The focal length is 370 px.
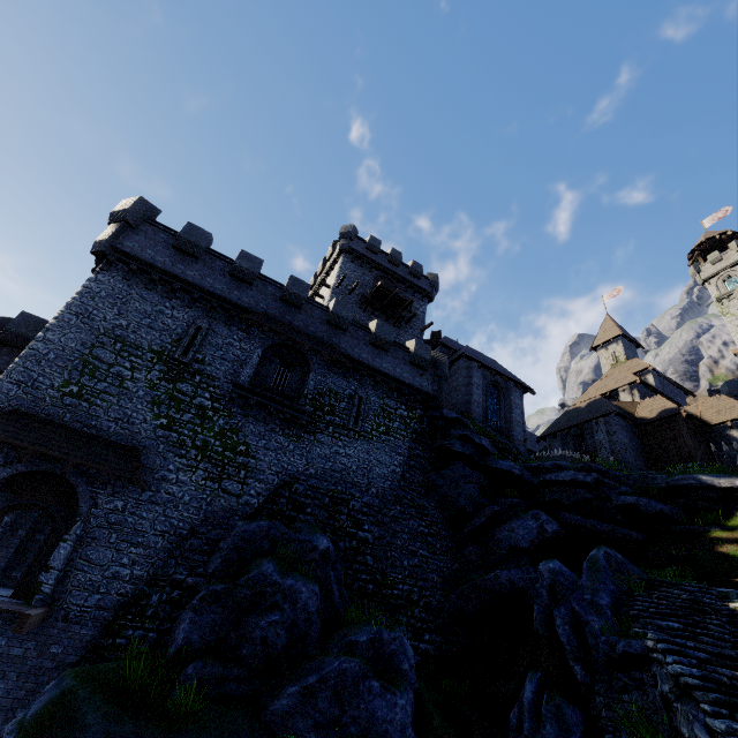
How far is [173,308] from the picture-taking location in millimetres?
18391

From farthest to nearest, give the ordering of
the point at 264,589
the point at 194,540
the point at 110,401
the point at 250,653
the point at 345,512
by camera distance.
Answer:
the point at 345,512 → the point at 110,401 → the point at 194,540 → the point at 264,589 → the point at 250,653

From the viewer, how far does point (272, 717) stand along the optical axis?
9.60m

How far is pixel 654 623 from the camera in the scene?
1102 centimetres

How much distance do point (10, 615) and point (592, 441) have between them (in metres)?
33.6

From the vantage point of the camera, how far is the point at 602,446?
1095 inches

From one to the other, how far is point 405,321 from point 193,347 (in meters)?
20.8

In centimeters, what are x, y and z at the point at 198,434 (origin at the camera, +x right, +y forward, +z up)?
(-756, 1639, -289)

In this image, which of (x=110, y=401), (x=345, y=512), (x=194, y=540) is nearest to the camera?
(x=194, y=540)

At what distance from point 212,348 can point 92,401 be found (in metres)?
5.39

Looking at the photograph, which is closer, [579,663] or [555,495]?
[579,663]

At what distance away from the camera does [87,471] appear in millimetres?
13922

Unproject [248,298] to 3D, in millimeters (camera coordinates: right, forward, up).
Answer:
(-6633, 20312, 3904)

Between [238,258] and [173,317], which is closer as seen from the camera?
[173,317]

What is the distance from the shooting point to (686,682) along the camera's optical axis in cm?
767

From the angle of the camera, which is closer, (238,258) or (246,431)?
(246,431)

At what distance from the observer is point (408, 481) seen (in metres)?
20.4

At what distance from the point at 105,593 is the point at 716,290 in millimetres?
73530

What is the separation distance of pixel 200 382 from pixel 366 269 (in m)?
22.0

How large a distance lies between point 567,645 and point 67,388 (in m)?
20.6

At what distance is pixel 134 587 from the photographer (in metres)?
13.1

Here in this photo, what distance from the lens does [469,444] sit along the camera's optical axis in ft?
72.4

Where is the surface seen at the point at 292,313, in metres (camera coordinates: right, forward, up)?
(-4.43, 21.31, 3.23)
